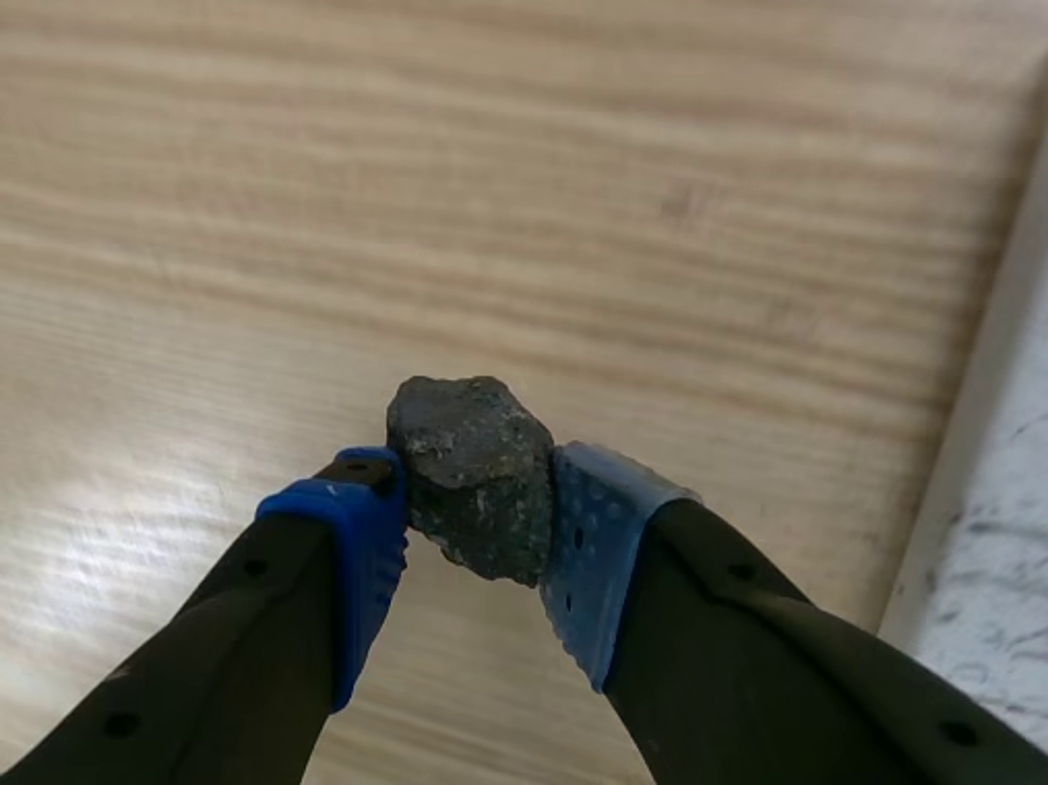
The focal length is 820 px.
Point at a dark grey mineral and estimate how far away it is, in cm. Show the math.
Pixel: (472, 449)
Endpoints: (466, 567), (471, 379)
Apparent size = √((471 - 466)² + (567 - 379)²) = 188 px
Real size ≈ 3.0 cm
Distance = focal length · real size / apparent size = 820 · 3.0 / 188 = 13.1 cm
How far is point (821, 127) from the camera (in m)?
0.11
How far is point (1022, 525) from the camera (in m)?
0.10
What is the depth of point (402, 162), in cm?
12.6
